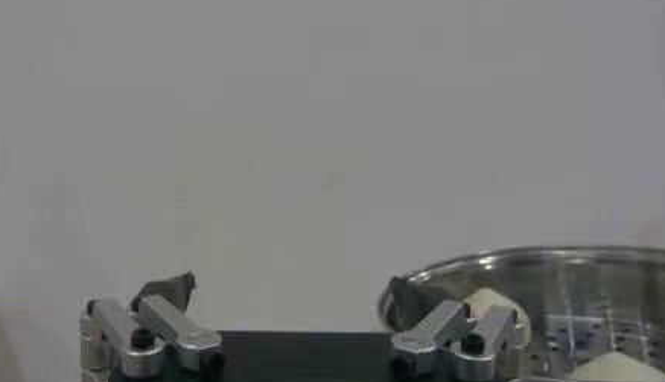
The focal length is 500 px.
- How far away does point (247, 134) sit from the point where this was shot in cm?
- 66.8 centimetres
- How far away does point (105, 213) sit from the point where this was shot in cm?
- 65.7 centimetres
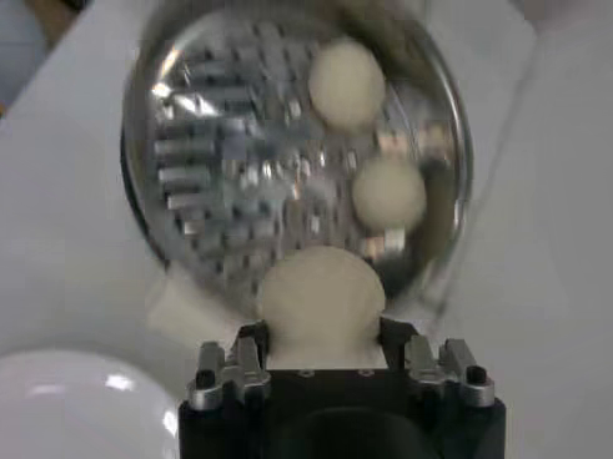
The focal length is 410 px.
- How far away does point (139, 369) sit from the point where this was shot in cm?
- 42.5 centimetres
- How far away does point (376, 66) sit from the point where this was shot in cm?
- 39.0 centimetres
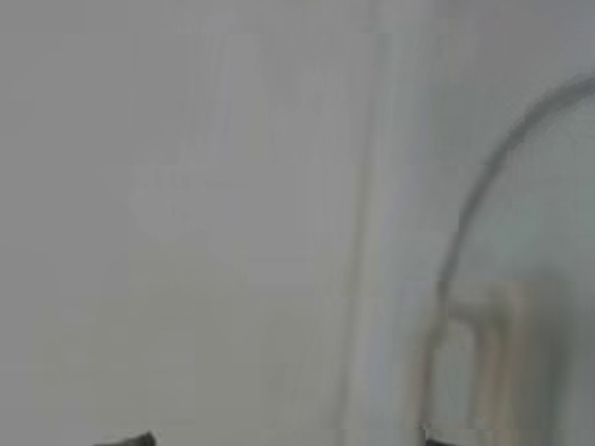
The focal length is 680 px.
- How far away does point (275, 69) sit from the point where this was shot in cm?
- 66.6 centimetres
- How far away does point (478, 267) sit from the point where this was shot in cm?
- 41.2 centimetres
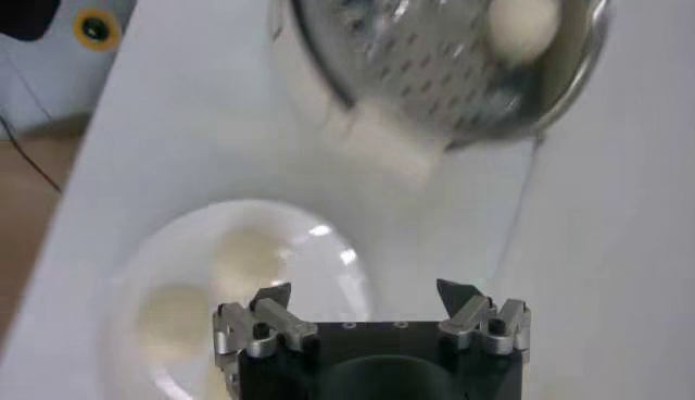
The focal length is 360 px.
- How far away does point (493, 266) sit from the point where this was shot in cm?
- 57.6 centimetres
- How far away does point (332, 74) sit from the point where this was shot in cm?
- 28.7 centimetres
